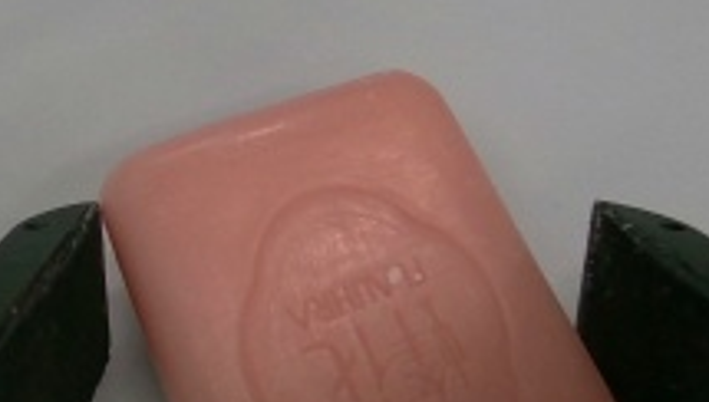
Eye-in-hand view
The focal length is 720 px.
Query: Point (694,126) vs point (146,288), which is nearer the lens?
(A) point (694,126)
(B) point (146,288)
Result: B
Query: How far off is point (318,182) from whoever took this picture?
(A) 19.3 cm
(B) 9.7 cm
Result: B
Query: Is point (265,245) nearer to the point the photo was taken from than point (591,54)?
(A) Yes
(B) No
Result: A
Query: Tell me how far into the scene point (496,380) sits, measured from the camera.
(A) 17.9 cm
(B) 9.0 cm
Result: B
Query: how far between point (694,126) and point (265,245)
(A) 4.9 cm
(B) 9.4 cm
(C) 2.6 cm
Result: B
